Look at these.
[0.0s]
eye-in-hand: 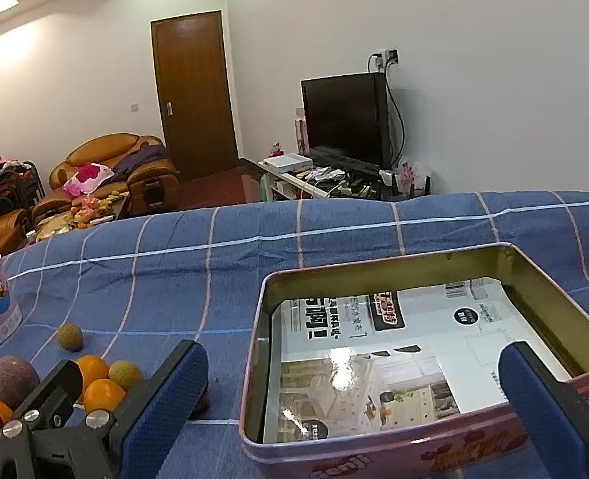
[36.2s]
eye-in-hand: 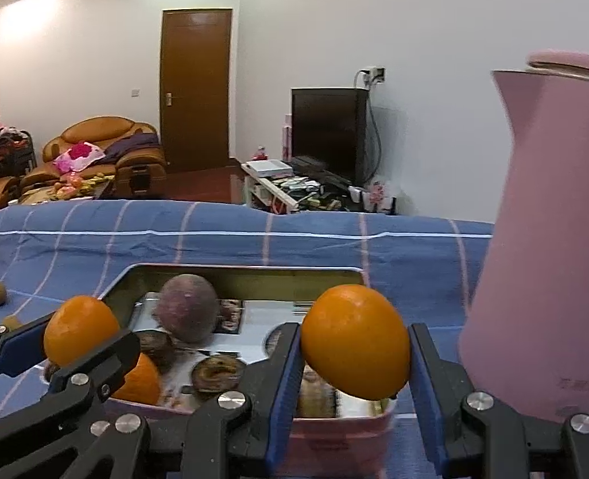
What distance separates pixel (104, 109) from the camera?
Approx. 3.63 metres
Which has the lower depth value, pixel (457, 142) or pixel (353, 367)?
Pixel (353, 367)
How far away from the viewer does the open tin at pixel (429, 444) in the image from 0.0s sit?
Approx. 0.13 metres
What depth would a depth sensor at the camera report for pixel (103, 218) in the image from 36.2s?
Approx. 0.37 metres
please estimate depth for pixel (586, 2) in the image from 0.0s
Approx. 0.56 metres
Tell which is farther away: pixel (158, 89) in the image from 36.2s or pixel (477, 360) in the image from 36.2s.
Pixel (158, 89) in the image from 36.2s
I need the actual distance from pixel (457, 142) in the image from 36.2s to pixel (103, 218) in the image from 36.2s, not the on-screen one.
Approx. 1.18 metres
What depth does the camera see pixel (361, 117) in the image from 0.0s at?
Approx. 1.58 metres
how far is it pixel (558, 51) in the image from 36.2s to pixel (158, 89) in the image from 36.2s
Approx. 4.49 metres
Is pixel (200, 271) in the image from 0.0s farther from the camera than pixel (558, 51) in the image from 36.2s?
Yes
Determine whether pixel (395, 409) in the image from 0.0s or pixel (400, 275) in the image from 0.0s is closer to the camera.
Pixel (395, 409) in the image from 0.0s
